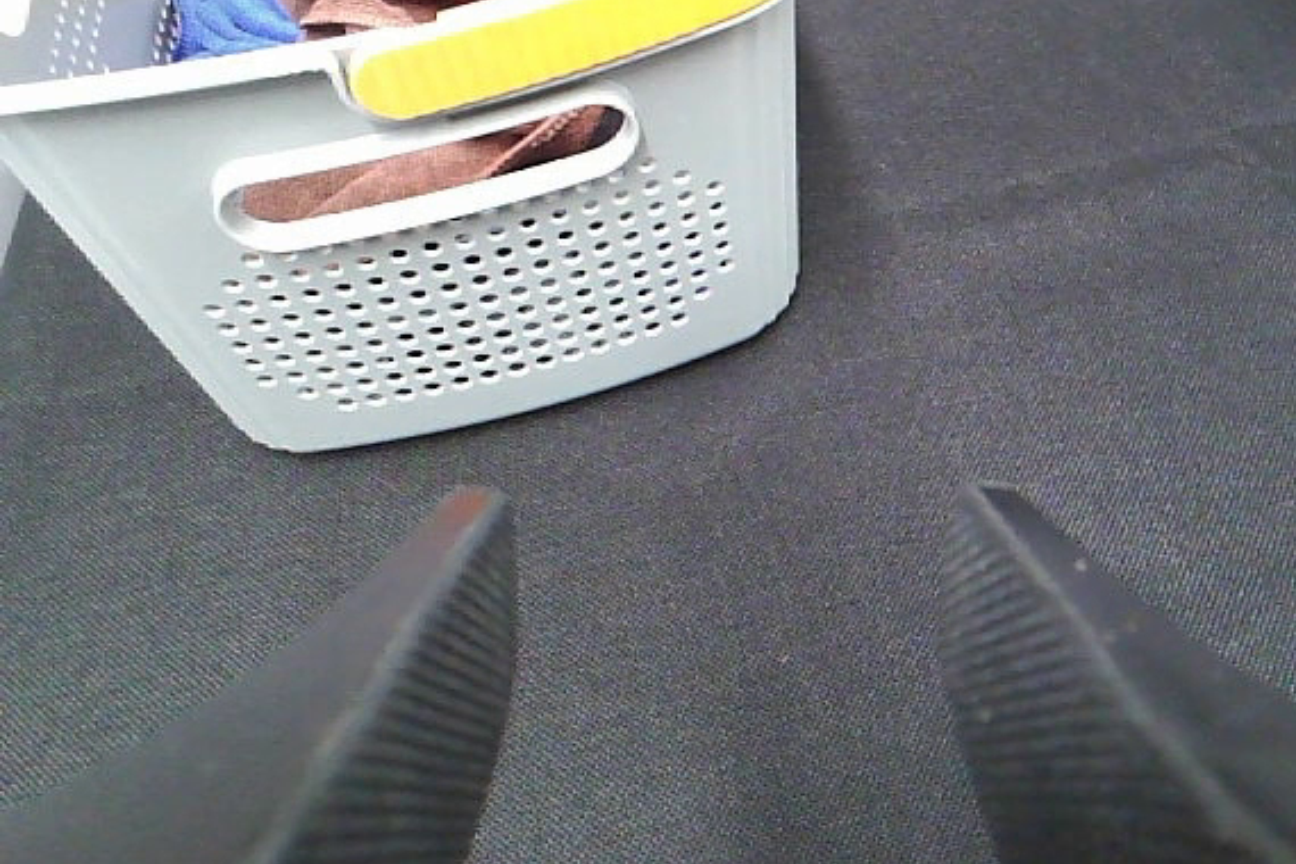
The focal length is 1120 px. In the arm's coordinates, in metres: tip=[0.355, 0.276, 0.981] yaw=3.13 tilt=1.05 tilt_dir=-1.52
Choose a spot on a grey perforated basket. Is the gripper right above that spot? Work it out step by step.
Grey perforated basket: pixel (501, 289)
Where the gripper would land: below the image
Offset right in the image ≈ -0.087 m
Offset up in the image ≈ 0.179 m
Image right, in the arm's axes = (cos(yaw), sin(yaw)) = (cos(3.13), sin(3.13)) = (-1.000, 0.012)
Image up, in the arm's axes = (-sin(yaw), cos(yaw)) = (-0.012, -1.000)
Move = offset right × image right + offset up × image up = -0.087 × (-1.000, 0.012) + 0.179 × (-0.012, -1.000) = (0.085, -0.180) m
Goal = tip + move = (0.355, 0.276) + (0.085, -0.180) = (0.440, 0.096) m
Distance to move = √(0.085² + (-0.180)²) = 0.199 m
Lined up (within 0.02 m)? 0.199 ≥ 0.02, so no
